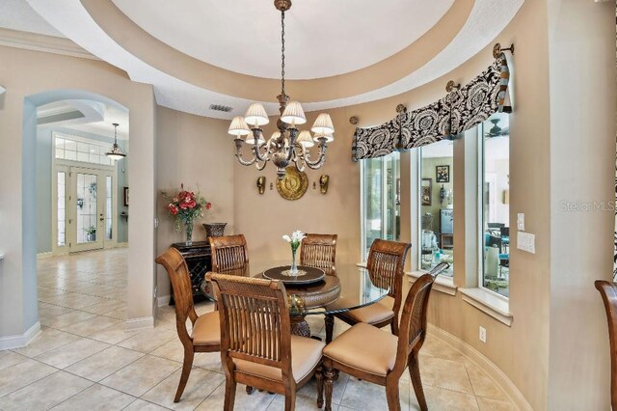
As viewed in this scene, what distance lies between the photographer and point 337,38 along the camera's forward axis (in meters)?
2.98

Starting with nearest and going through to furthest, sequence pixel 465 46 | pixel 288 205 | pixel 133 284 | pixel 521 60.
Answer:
pixel 521 60, pixel 465 46, pixel 133 284, pixel 288 205

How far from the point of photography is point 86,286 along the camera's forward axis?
5086mm

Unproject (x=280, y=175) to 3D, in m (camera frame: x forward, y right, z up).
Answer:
(2.71, -0.26, 0.28)

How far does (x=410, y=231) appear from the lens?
3.46 meters

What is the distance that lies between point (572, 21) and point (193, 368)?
140 inches

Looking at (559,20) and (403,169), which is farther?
(403,169)

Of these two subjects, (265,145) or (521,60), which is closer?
(521,60)

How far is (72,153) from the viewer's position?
26.6ft

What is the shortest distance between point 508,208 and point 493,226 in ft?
1.19

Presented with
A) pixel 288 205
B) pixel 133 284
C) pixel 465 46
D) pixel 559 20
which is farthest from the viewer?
pixel 288 205

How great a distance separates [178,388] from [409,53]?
360 cm

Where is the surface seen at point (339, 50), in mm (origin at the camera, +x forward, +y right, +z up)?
(3238, 341, 1683)

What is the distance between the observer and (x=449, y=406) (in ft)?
6.77

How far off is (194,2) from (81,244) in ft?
27.7

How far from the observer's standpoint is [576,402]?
1.67 m

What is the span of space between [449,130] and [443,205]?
887mm

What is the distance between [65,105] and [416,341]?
23.0 ft

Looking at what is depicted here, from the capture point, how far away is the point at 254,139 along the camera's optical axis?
2424 mm

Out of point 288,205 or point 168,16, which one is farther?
point 288,205

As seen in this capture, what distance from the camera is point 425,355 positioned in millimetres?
2770

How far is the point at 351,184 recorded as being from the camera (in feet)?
13.4

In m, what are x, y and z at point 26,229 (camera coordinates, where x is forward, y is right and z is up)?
(2.99, -2.83, -0.24)
